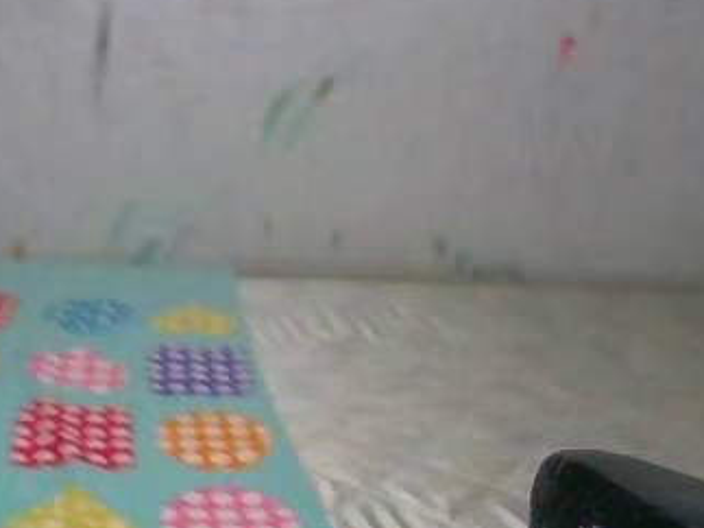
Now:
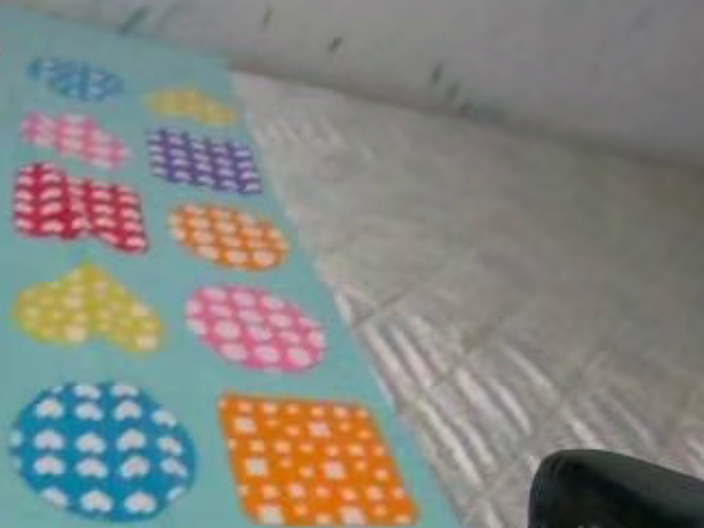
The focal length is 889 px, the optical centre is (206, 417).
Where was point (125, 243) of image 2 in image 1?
[112, 461]
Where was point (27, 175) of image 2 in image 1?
[28, 412]
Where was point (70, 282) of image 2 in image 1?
[52, 506]
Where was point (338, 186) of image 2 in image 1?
[336, 372]
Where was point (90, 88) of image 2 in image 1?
[100, 321]
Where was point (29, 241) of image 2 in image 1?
[20, 473]
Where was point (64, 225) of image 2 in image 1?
[55, 454]
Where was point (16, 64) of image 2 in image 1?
[34, 311]
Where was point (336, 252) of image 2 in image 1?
[324, 437]
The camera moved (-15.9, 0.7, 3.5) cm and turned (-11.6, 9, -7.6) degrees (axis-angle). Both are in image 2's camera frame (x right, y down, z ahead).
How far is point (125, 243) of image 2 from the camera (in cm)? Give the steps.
In image 1: (112, 461)
Lens distortion: small
With the camera's turn undone = (112, 461) rotated by (11.6, -9, 7.6) degrees = (-28, 256)
Shift in x = -28 − 125 = -153 px
Pixels from centre = -28 − 206 = -234 px
Depth = (focal length × move right − pixels from centre × move ahead) ÷ shift = (889 × (-15.9) − (-234) × 3.5) ÷ (-153) = (-14135.1 − (-819)) ÷ (-153) = -13316.1 ÷ (-153) = 87.0 cm
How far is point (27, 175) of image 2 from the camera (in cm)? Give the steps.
In image 1: (28, 412)
Lens distortion: small
With the camera's turn undone = (28, 412) rotated by (11.6, -9, 7.6) degrees = (-115, 190)
Shift in x = -115 − 27 = -142 px
Pixels from centre = -115 − 206 = -321 px
Depth = (focal length × move right − pixels from centre × move ahead) ÷ shift = (889 × (-15.9) − (-321) × 3.5) ÷ (-142) = (-14135.1 − (-1123.5)) ÷ (-142) = -13011.6 ÷ (-142) = 91.6 cm
